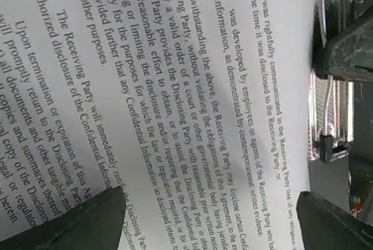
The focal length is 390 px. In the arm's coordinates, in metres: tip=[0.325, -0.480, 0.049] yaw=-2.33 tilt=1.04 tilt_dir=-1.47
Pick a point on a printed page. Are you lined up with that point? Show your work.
Printed page: pixel (92, 26)
Where the gripper would land if lowered straight down: (168, 188)
Offset right in the picture: about -0.034 m
Offset up in the picture: about 0.062 m
Picture right, in the arm's axes = (cos(yaw), sin(yaw)) = (cos(-2.33), sin(-2.33)) = (-0.688, -0.725)
Picture up, in the arm's axes = (-sin(yaw), cos(yaw)) = (0.725, -0.688)
Move = offset right * picture right + offset up * picture up = -0.034 * (-0.688, -0.725) + 0.062 * (0.725, -0.688) = (0.068, -0.018) m
New position = tip + move = (0.325, -0.480) + (0.068, -0.018) = (0.393, -0.498) m
Length of the move = sqrt(0.068^2 + (-0.018)^2) = 0.070 m
Lined up (within 0.02 m)? 0.070 >= 0.02, so no
